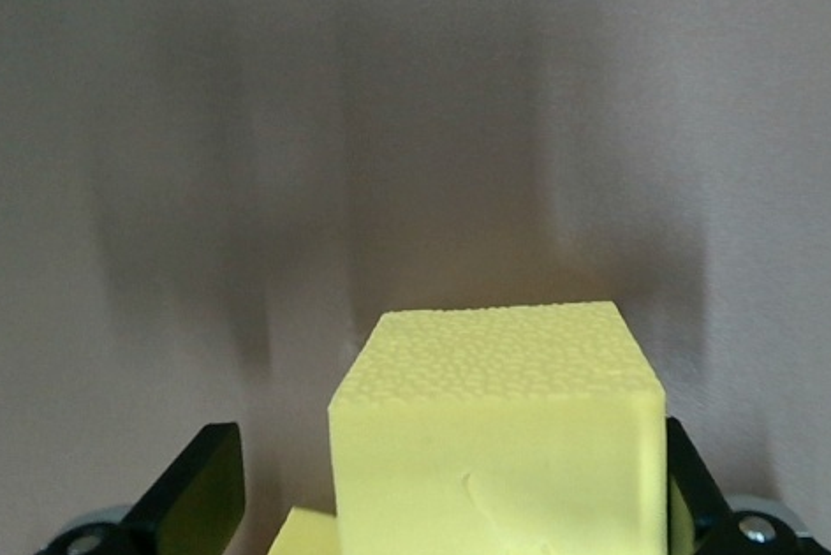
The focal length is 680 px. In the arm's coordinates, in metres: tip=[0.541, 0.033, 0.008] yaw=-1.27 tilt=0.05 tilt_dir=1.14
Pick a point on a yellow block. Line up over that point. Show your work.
Yellow block: at (497, 434)
Spot straight below the gripper: (443, 434)
Gap right in the picture ≈ 0.014 m
Gap up in the picture ≈ 0.021 m
Picture right, in the arm's axes = (cos(yaw), sin(yaw)) = (cos(-1.27), sin(-1.27)) = (0.296, -0.955)
Picture up, in the arm's axes = (-sin(yaw), cos(yaw)) = (0.955, 0.296)
Move = gap right * picture right + gap up * picture up = 0.014 * (0.296, -0.955) + 0.021 * (0.955, 0.296) = (0.024, -0.007) m
Target = tip + move = (0.541, 0.033) + (0.024, -0.007) = (0.565, 0.026) m
Length of the move = sqrt(0.024^2 + (-0.007)^2) = 0.025 m
Lined up before moving (within 0.02 m)? 0.025 >= 0.02, so no
